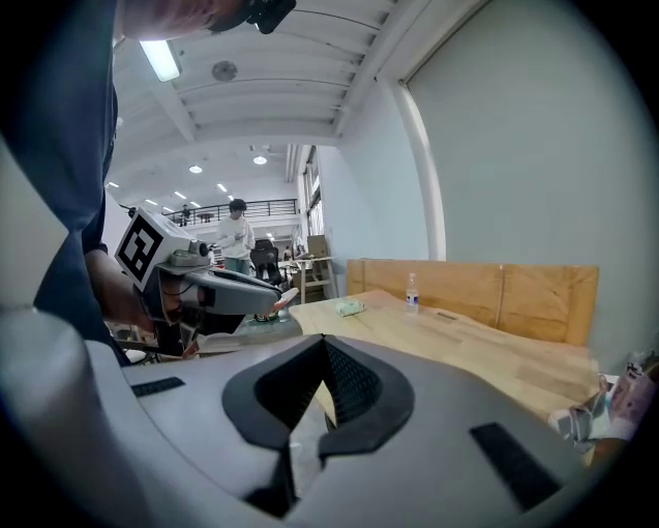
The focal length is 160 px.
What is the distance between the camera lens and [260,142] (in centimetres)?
179.5

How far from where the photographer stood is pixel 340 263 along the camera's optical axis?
2.489m

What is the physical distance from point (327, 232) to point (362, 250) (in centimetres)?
152.4

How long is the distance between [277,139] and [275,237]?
3.138 meters

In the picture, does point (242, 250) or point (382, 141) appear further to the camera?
point (242, 250)

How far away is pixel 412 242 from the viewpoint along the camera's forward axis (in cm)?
107.3

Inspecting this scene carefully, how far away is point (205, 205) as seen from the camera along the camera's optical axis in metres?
4.121

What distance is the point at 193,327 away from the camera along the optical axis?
143mm

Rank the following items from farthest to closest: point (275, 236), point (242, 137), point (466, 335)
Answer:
point (275, 236) > point (242, 137) > point (466, 335)

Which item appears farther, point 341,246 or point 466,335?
point 341,246

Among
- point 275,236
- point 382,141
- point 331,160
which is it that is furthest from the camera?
point 275,236

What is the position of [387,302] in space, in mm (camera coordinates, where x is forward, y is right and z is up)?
(1045, 406, -273)

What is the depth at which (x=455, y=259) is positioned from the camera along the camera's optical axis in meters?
0.897

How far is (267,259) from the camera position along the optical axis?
2669 millimetres

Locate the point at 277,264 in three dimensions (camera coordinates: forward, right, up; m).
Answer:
(2.766, -0.942, -0.011)

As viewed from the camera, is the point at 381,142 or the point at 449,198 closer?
the point at 449,198

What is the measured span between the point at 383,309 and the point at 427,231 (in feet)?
1.945

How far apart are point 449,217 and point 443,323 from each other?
719 millimetres

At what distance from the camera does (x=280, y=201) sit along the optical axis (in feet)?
14.905

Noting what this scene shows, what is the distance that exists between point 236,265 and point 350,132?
99.69 inches

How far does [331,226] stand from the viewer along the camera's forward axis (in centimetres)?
296.0

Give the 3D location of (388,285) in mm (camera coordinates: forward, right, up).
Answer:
(1296, 508, -184)

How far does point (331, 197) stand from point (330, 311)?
2336 millimetres
